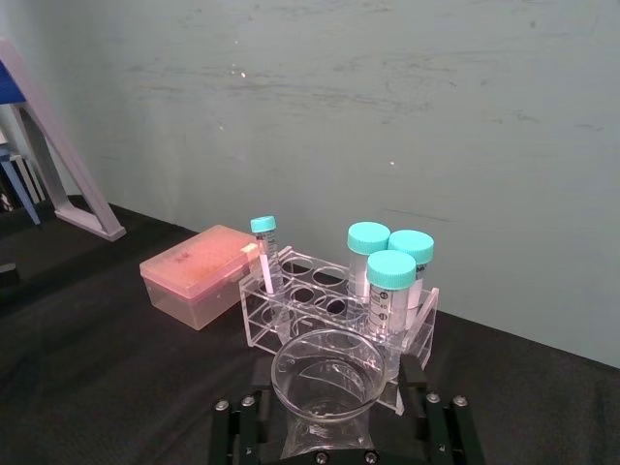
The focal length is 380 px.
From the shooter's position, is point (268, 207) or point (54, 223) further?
point (268, 207)

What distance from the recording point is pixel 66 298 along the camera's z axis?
45.0 cm

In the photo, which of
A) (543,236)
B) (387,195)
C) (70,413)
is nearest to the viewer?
(70,413)

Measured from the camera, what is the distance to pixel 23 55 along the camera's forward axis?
1.199 metres

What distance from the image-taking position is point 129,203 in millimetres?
1231

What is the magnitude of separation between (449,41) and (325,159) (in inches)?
11.57

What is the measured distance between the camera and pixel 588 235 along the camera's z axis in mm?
554

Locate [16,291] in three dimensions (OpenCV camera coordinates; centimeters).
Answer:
(-36.1, 7.1, 46.6)

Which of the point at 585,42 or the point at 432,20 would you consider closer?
the point at 585,42

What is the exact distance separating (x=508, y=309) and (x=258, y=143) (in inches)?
23.10

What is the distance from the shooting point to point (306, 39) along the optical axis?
0.661 m

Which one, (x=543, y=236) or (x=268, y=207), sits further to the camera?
(x=268, y=207)

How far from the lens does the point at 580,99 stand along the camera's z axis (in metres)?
0.492

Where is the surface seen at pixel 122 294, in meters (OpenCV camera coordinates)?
(-0.222, 0.074, 0.452)

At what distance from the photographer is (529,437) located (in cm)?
28.4

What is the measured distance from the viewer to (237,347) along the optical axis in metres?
0.371

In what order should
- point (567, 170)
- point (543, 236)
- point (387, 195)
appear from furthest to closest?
point (387, 195), point (543, 236), point (567, 170)

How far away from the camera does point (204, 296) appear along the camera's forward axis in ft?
1.253

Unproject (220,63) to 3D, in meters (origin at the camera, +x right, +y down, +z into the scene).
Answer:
(-0.184, -0.352, 0.786)

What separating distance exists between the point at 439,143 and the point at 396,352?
434 mm

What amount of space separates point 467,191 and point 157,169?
32.44 inches

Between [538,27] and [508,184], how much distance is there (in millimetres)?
214

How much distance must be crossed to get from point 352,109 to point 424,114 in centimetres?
12.9
